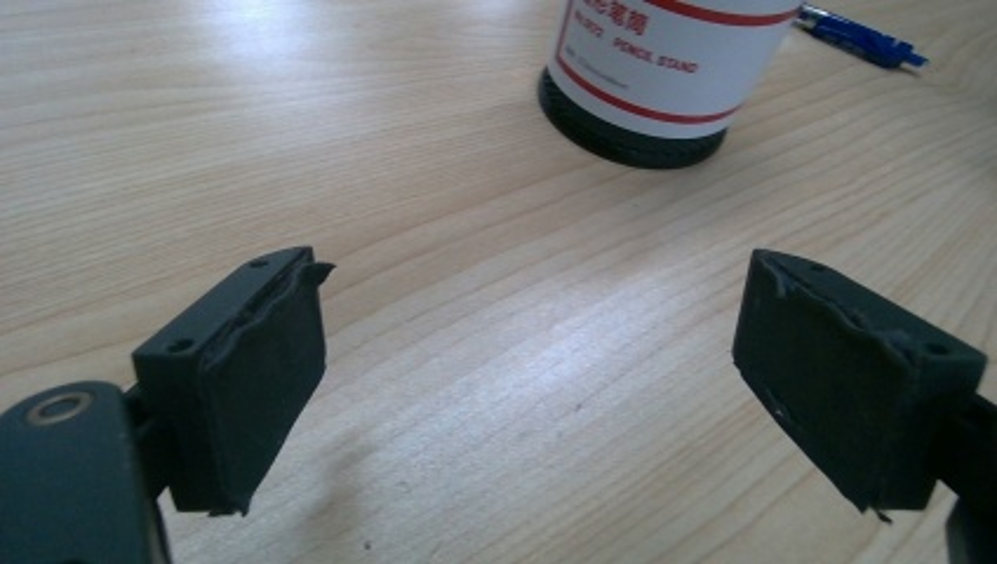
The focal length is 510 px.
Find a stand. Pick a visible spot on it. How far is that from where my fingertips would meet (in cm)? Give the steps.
Where the fingertips would meet: pixel (544, 291), depth ≈ 11.2 cm
Stand: pixel (666, 71), depth ≈ 17.3 cm
Ahead = object depth − fingertip depth = 17.3 − 11.2 = 6.1 cm
Right of the fingertips ≈ 4.7 cm
Down from the fingertips ≈ -7.4 cm
Straight-line distance = √(ahead² + right² + down²) = √(6.1² + 4.7² + (-7.4)²) = 10.7 cm
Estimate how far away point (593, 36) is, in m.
0.177
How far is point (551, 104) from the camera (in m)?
0.209
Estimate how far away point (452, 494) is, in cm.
12.2
